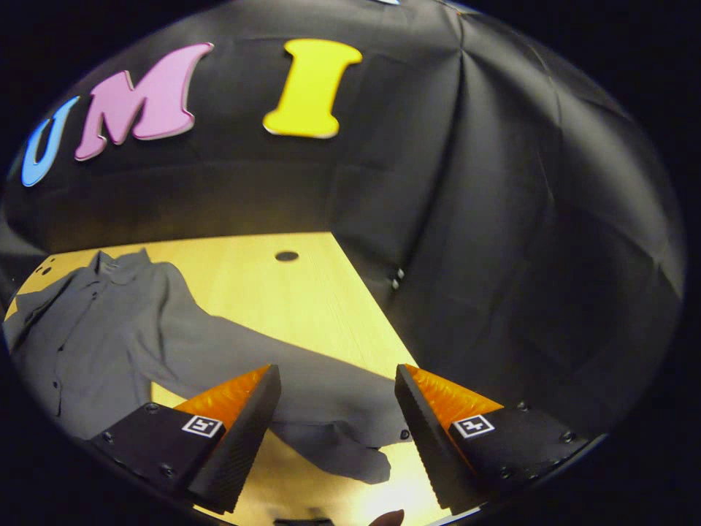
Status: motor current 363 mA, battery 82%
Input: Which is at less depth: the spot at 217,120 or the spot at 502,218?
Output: The spot at 217,120
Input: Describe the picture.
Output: A fisheye view from a gripper shows a dark grey button-up shirt laid on a light wooden table, with colourful letters on a black backdrop behind it.
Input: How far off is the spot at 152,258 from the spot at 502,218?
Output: Approx. 800 millimeters
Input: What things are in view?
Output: A dark grey shirt, a light wooden table, a black backdrop, the colourful letters U, M and I, and two gripper fingers.
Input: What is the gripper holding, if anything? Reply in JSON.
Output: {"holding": null}
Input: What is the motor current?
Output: 363 mA
